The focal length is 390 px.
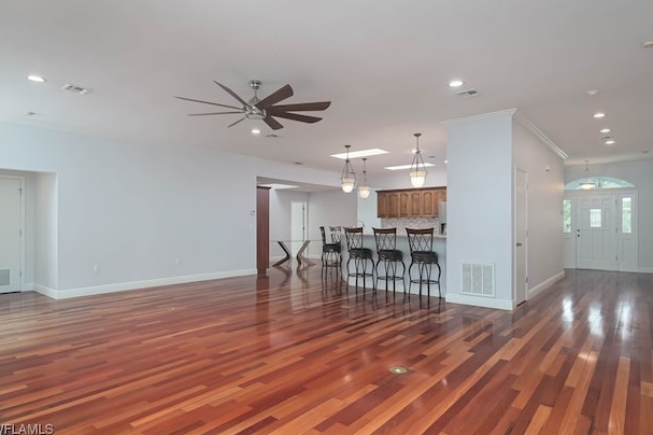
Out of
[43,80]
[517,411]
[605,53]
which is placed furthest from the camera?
[43,80]

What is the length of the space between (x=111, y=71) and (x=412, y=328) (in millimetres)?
4026

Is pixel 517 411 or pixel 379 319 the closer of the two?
pixel 517 411

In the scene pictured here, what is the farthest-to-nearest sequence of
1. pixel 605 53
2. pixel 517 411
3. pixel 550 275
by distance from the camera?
pixel 550 275 > pixel 605 53 > pixel 517 411

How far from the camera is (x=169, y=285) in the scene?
23.4 feet

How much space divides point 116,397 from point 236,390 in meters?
0.79

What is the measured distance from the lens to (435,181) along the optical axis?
35.7ft

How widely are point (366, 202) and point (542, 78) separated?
8367mm

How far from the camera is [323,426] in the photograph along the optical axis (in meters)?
2.26

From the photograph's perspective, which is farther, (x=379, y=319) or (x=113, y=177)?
(x=113, y=177)

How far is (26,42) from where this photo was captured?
3107 millimetres

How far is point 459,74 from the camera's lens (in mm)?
3836

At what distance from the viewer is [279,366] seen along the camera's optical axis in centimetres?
319

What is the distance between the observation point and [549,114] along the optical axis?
17.2ft

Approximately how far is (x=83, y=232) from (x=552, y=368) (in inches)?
259

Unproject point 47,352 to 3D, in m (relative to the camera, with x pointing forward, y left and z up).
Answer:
(3.56, 2.54, -1.23)

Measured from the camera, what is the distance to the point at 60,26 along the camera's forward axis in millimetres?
2860

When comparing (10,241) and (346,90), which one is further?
(10,241)

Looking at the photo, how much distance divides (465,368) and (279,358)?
153cm

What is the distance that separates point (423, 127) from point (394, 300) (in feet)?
8.68

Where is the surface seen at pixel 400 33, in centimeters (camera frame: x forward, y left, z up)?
(299, -57, 141)

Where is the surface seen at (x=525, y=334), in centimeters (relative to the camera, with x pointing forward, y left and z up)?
(408, -206, -121)

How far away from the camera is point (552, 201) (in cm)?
742
